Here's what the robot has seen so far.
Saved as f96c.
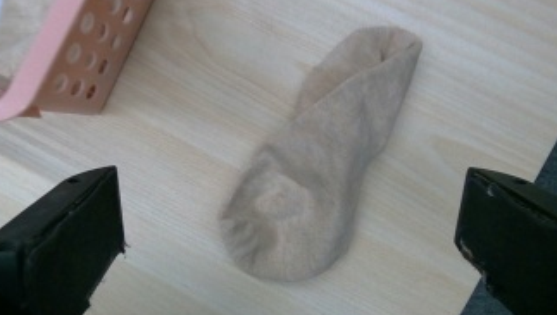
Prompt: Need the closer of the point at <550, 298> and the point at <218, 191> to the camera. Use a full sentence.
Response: Between the point at <550, 298> and the point at <218, 191>, the one closer to the camera is the point at <550, 298>.

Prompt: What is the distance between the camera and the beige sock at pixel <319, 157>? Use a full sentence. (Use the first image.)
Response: Measured from the camera, the beige sock at pixel <319, 157> is 19.5 cm away.

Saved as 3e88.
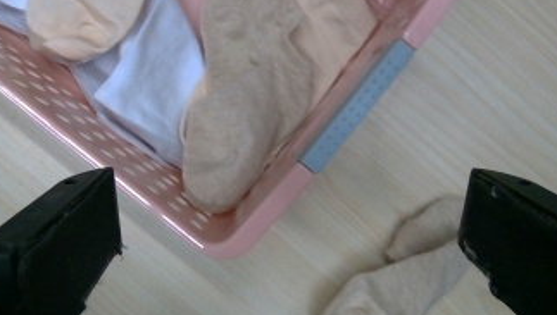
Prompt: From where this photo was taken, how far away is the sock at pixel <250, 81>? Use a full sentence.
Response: Along the camera's viewing axis, the sock at pixel <250, 81> is 23.1 cm out.

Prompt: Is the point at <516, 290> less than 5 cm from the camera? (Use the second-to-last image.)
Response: no

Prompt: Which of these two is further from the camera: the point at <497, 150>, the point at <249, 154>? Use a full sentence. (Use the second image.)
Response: Between the point at <497, 150> and the point at <249, 154>, the greater distance from the camera belongs to the point at <497, 150>.

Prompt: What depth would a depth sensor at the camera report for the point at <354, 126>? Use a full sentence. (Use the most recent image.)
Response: Looking through the camera, the point at <354, 126> is about 18.8 cm away.

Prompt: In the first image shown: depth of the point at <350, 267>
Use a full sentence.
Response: The depth of the point at <350, 267> is 21.7 cm.

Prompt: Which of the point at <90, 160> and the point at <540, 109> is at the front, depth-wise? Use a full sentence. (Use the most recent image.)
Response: Of the point at <90, 160> and the point at <540, 109>, the shallower in depth is the point at <90, 160>.

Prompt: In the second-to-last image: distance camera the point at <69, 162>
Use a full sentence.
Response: Seen from the camera, the point at <69, 162> lies at a depth of 21.8 cm.

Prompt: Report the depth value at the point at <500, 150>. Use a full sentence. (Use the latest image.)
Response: The distance from the camera to the point at <500, 150> is 28.0 cm.

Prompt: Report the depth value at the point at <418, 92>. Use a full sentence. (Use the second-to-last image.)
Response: The estimated depth of the point at <418, 92> from the camera is 21.3 cm.

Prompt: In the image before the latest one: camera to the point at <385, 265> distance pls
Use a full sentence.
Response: The photo places the point at <385, 265> at a depth of 21.6 cm.

